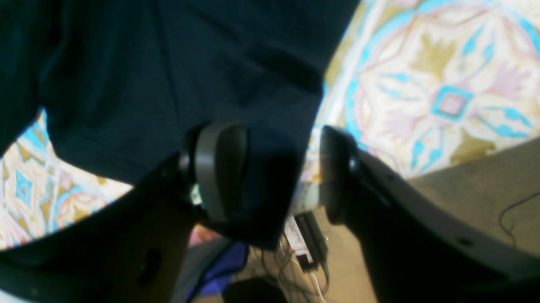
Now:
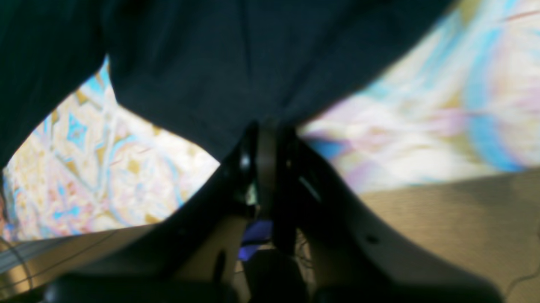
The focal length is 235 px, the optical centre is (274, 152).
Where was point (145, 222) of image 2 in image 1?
hidden
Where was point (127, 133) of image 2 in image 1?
[71, 184]
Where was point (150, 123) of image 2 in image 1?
[94, 174]
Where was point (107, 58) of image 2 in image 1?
[46, 116]
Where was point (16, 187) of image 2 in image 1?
out of view
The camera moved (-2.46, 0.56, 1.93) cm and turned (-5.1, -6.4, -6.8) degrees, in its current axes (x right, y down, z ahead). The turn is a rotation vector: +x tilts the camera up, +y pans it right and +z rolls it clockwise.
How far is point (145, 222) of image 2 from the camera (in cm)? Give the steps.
Same point in image 1: hidden, so can't triangulate
Depth ≈ 18.9 cm
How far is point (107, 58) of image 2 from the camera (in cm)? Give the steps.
Same point in image 1: (46, 116)
Lens distortion: small
Without the rotation = (46, 116) rotated by (5.1, 6.4, 6.8) degrees = (94, 75)
Shift in y = 75 - 58 = 17 px
Pixels from centre = 75 - 152 = -77 px
Depth = (focal length * move down - pixels from centre * move ahead) / shift = (235 * 0.56 - (-77) * 1.93) / 17 = (131.6 - (-148.61)) / 17 = 280.21 / 17 = 16.5 cm
